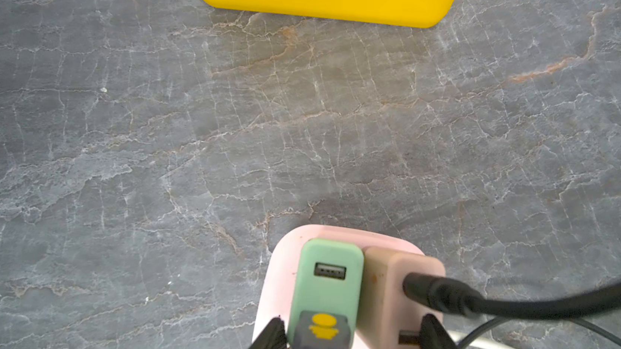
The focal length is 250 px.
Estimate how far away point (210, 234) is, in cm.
17.0
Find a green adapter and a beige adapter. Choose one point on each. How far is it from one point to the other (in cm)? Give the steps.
Green adapter: pixel (329, 278), depth ≈ 8.8 cm
Beige adapter: pixel (388, 314), depth ≈ 8.5 cm
Offset in the image plane ≈ 2.3 cm
Depth offset = 8.8 - 8.5 = 0.3 cm
Straight-line distance = sqrt(offset in the image plane^2 + depth offset^2) = sqrt(2.3^2 + 0.3^2) = 2.3 cm
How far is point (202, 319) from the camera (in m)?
0.160
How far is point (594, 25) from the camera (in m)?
0.216
